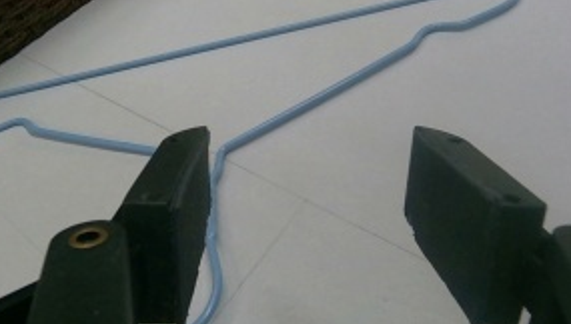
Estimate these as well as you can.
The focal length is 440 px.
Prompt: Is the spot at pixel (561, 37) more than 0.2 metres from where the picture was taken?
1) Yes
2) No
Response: 1

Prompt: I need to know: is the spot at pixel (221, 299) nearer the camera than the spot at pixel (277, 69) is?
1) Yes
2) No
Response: 1

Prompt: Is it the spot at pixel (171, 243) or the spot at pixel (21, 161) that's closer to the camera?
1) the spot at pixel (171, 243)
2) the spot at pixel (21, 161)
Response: 1

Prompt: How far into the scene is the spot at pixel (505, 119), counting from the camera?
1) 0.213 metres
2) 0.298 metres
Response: 1

